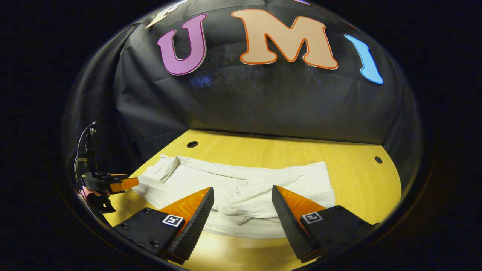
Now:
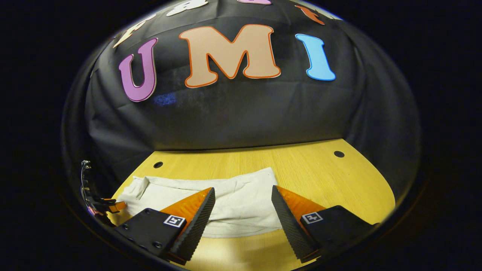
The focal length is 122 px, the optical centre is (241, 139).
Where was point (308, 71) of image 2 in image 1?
[361, 70]
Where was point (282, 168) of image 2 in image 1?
[330, 165]
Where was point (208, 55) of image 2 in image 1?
[266, 35]
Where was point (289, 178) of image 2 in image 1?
[336, 177]
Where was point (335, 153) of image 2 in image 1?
[375, 158]
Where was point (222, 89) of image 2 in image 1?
[279, 71]
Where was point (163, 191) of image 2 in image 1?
[196, 175]
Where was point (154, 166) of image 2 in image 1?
[188, 145]
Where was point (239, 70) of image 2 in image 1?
[299, 55]
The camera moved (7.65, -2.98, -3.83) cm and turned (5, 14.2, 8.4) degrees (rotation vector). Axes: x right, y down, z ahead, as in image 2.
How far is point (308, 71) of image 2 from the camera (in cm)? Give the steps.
In image 1: (361, 70)
Lens distortion: too large to triangulate
Depth ≈ 37.0 cm
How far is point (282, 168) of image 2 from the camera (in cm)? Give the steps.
In image 1: (330, 165)
Lens distortion: too large to triangulate
Depth ≈ 42.1 cm
